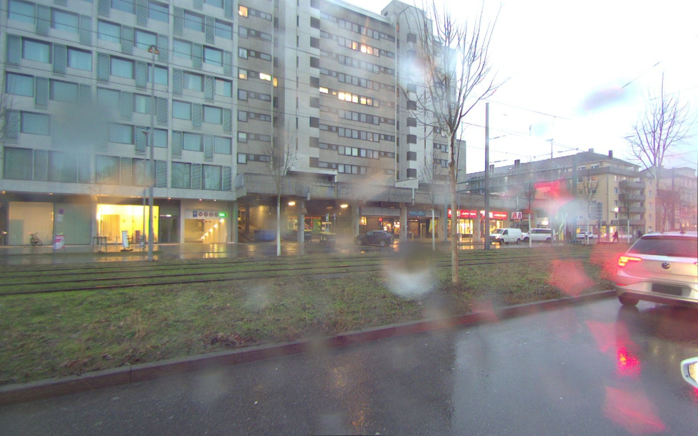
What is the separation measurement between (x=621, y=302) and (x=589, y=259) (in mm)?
10139

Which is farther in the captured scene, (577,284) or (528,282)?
(528,282)

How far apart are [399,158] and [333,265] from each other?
52.4 m

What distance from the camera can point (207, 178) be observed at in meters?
37.0

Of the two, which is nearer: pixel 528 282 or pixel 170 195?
pixel 528 282

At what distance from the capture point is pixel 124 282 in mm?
7658

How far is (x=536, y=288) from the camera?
23.9 feet

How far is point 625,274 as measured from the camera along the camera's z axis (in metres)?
6.36

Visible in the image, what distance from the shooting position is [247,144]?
48623 mm

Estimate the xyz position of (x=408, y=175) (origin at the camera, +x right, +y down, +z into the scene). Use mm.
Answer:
(9352, -7223, 59536)

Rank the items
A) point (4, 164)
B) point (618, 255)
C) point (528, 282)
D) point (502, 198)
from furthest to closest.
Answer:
point (502, 198) → point (4, 164) → point (528, 282) → point (618, 255)

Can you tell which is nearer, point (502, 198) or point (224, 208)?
point (224, 208)

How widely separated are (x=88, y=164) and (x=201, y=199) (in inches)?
385

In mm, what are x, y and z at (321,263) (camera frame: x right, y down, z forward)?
(-1051, 1421, 12361)

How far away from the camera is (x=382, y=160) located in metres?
60.0

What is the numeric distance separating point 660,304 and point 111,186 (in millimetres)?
36105

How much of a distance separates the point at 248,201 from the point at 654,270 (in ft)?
151

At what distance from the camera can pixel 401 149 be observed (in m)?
61.2

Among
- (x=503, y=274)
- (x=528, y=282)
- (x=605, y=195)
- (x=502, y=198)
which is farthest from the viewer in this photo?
(x=605, y=195)

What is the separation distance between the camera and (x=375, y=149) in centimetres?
5958

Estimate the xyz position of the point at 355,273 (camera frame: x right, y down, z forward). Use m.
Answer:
(0.10, 1.33, 9.42)

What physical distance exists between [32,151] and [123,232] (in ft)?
33.2

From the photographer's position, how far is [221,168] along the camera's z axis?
35.6m
